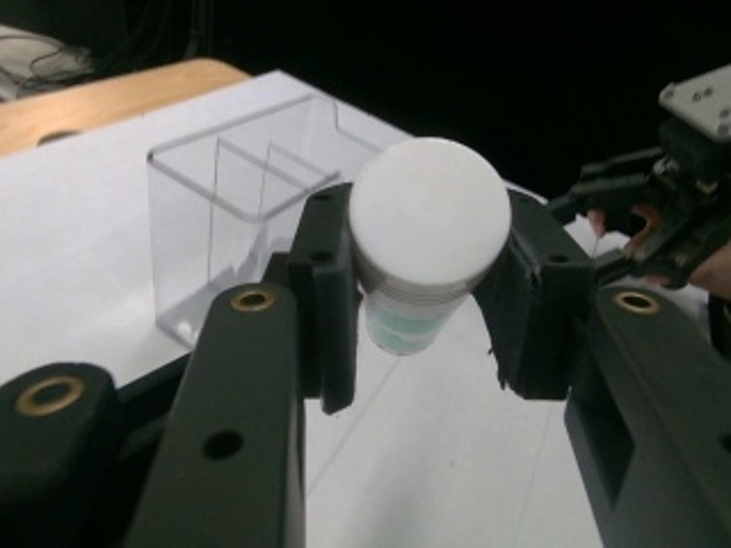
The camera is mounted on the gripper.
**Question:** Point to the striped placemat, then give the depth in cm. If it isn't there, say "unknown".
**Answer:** unknown

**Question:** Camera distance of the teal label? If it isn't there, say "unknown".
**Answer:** 12.0 cm.

